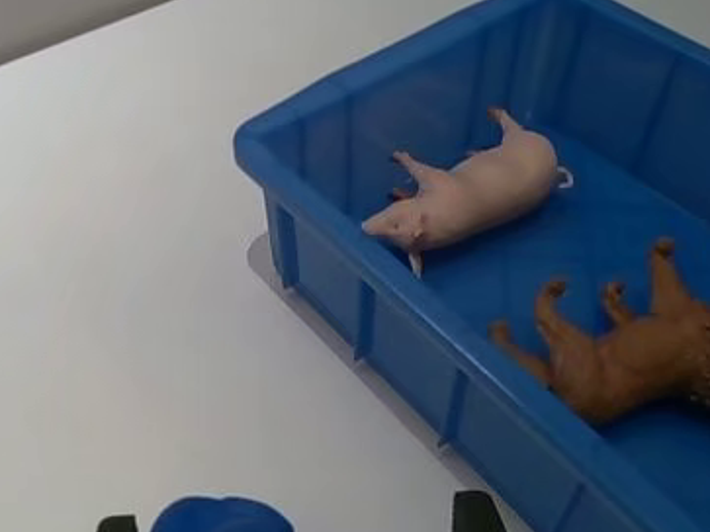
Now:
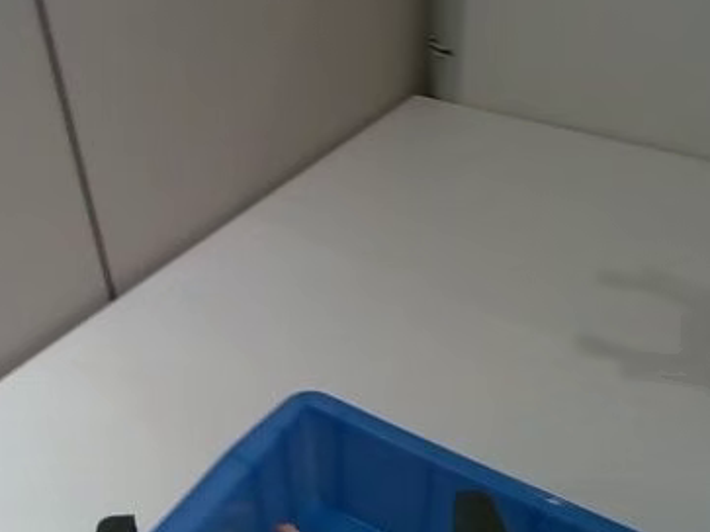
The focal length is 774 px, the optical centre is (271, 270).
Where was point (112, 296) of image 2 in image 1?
out of view
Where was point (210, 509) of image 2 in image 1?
[433, 48]
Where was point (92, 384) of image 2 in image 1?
out of view
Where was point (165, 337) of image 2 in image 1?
out of view
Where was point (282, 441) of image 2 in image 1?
[519, 17]
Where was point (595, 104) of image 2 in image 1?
out of view
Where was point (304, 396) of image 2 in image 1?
out of view
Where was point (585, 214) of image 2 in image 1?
out of view
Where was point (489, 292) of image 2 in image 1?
out of view
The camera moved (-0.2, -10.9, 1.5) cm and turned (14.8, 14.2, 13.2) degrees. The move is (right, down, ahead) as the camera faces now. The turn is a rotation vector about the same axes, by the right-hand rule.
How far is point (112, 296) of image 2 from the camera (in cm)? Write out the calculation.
In image 1: out of view, so can't triangulate
Depth by eye ≈ 57.1 cm
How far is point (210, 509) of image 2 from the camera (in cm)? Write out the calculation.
In image 1: (433, 48)
Lens distortion: small
Corrected for the turn = (433, 48) rotated by (-14.8, -14.2, -13.2) degrees = (207, 247)
Disparity in y = 247 − 509 = -262 px
Pixels from centre = 247 − 270 = -23 px
Depth = (focal length × move down − pixels from centre × move ahead) / disparity = (774 × (-10.9) − (-23) × 1.5) / (-262) = (-8436.6 − (-34.5)) / (-262) = -8402.1 / (-262) = 32.1 cm
